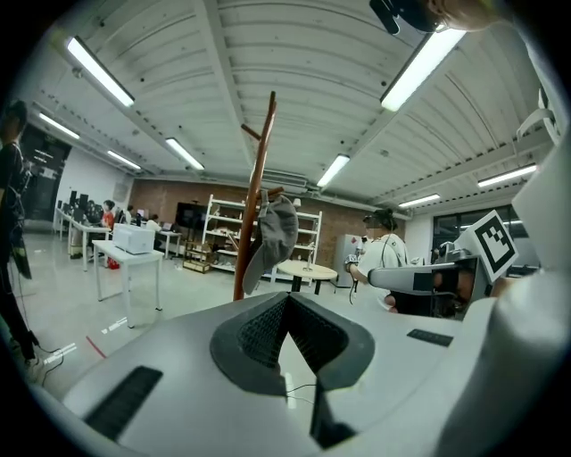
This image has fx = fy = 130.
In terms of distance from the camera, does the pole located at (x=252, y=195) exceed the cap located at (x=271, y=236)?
Yes.
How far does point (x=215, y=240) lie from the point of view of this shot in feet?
About 11.2 ft.
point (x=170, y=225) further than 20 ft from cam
No.
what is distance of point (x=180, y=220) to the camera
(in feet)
About 11.0 ft.
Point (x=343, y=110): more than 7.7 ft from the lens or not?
No.
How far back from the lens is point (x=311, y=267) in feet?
About 7.1 ft.
